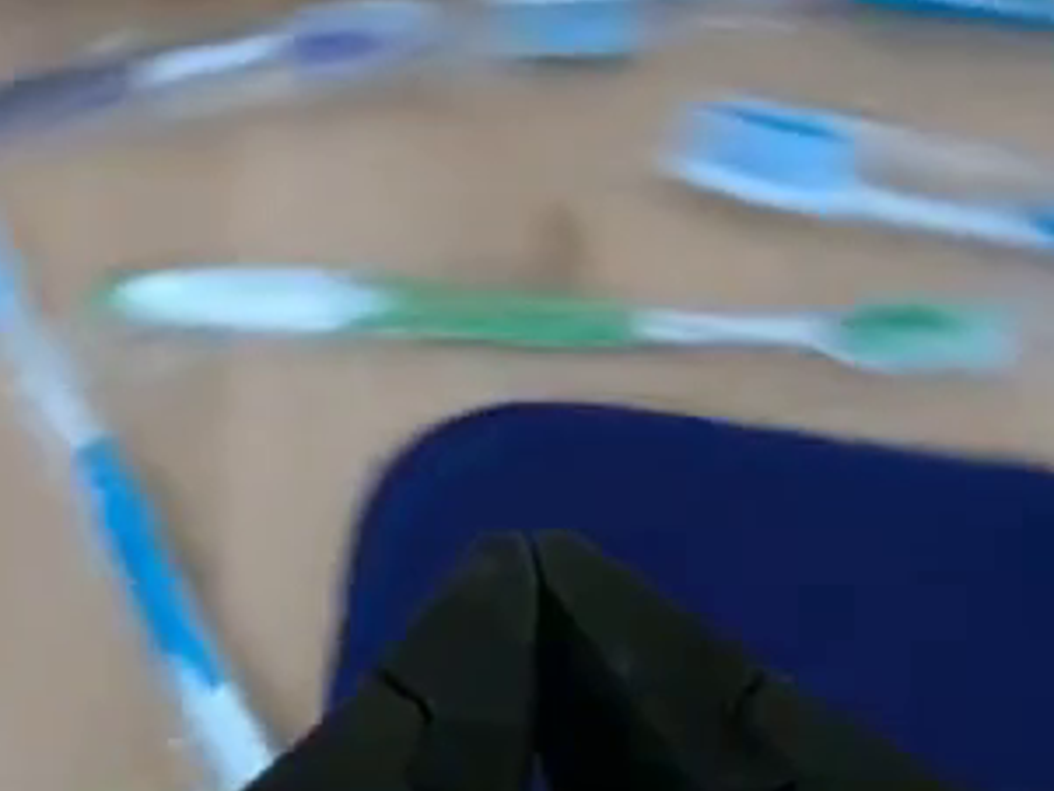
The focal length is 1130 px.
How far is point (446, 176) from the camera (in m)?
0.244
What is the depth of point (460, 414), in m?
0.242
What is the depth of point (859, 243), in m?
0.223
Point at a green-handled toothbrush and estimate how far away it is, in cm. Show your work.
Position in the image: (901, 337)
Edges: (99, 292), (1012, 343)
Apparent size = √((1012 − 99)² + (343 − 292)²) = 914 px
Actual size ≈ 19.5 cm
Distance from the camera = focal length × actual size ÷ apparent size = 1130 × 19.5 ÷ 914 = 24.1 cm
